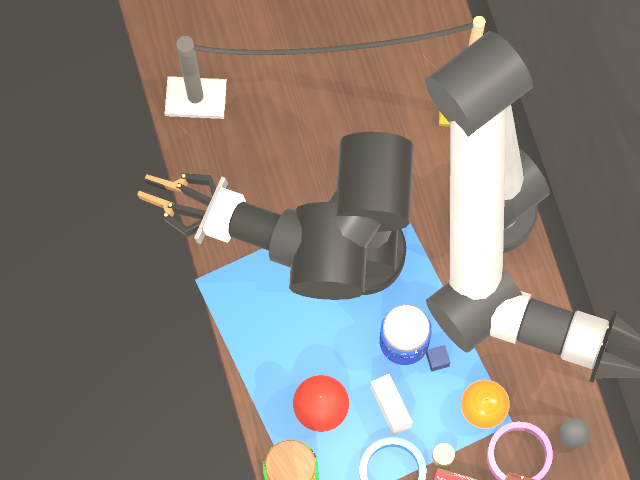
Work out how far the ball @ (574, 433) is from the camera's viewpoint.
8.7 feet
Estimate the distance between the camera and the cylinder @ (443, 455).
8.7 feet
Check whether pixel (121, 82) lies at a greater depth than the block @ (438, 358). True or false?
true
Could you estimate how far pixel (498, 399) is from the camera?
8.7 feet
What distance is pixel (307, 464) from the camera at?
8.4 feet
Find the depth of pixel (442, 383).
8.9 feet
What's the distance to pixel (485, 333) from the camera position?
8.5 feet
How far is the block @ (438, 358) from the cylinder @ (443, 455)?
0.5 feet
